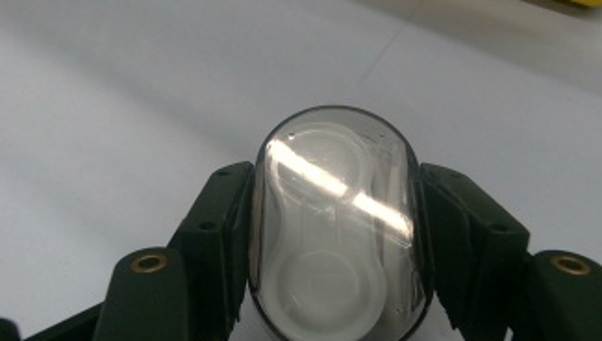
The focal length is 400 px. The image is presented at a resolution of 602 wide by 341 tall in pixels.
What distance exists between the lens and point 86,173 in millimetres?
142

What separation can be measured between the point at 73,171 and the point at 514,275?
0.459 ft

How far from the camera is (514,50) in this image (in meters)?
0.176

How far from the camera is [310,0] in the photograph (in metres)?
0.196

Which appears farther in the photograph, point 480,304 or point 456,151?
point 456,151

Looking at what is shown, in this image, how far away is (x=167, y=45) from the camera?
0.587 ft

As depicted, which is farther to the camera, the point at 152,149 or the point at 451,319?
the point at 152,149

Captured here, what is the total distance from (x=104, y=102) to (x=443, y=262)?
0.462ft

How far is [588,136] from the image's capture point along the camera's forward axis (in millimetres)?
150

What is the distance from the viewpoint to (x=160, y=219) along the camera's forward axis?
5.19 inches

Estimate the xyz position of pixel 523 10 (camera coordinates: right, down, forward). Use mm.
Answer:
(105, -75, 191)

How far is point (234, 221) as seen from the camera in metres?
0.077

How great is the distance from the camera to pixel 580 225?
0.130 m

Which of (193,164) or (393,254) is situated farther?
(193,164)

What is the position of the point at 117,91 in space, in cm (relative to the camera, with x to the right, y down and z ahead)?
(-7.4, -3.2, 16.4)

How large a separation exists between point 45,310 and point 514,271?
12.3cm

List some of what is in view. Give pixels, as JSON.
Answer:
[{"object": "clear oval plastic case", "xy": [334, 232]}]

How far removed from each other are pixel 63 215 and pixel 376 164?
0.108 m
